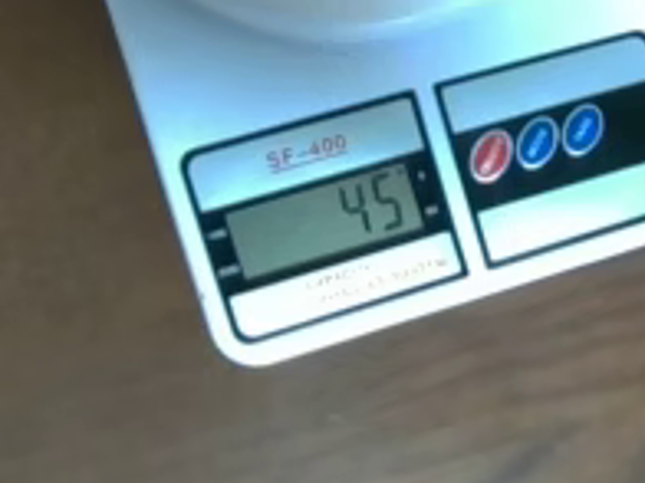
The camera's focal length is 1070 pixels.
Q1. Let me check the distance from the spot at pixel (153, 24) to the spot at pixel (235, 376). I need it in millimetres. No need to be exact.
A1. Around 101 millimeters, point to point.

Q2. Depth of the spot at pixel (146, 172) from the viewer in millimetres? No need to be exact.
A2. Close to 326 millimeters.

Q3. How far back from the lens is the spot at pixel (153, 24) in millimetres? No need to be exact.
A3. It's 308 millimeters away.

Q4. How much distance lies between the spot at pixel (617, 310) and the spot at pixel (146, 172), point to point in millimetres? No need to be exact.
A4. Straight line: 147 millimeters.

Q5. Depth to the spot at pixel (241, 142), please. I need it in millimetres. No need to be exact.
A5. Depth: 306 millimeters.

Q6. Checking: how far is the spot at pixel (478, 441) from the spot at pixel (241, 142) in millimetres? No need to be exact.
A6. 111 millimeters or so.

